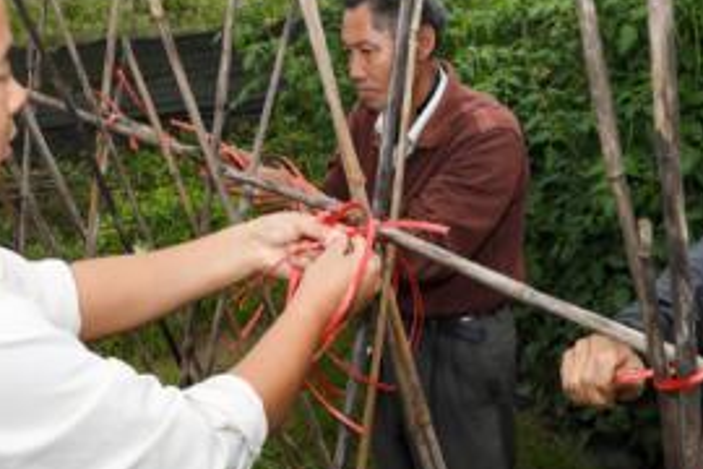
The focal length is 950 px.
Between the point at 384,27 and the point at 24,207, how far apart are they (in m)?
1.44

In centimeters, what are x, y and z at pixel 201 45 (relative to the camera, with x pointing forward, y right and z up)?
(1030, -160, 204)

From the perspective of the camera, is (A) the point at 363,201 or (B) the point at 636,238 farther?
(A) the point at 363,201

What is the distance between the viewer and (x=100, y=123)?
2550mm

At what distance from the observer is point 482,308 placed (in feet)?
9.06

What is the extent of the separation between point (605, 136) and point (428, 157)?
1591 millimetres

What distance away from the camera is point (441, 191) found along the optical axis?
2632mm

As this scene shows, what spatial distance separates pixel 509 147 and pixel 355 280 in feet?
4.11

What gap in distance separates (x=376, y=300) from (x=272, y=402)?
19.4 inches

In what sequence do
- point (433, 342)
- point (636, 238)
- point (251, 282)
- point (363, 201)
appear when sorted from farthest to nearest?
1. point (433, 342)
2. point (251, 282)
3. point (363, 201)
4. point (636, 238)

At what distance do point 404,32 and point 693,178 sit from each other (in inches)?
71.1

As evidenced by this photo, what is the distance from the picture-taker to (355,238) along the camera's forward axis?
162cm

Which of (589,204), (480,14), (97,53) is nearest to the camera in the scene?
(589,204)

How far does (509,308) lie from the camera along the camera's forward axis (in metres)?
2.82

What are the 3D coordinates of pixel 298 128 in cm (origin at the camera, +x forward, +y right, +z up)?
(785, -43, 88)

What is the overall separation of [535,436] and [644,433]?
662 millimetres

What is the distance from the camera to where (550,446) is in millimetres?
4288

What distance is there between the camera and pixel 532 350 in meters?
4.01

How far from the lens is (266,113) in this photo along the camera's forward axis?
246cm

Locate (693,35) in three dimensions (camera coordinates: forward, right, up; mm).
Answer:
(3026, 1129, 656)

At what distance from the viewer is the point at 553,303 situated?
1.30m

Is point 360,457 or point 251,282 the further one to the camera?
point 251,282
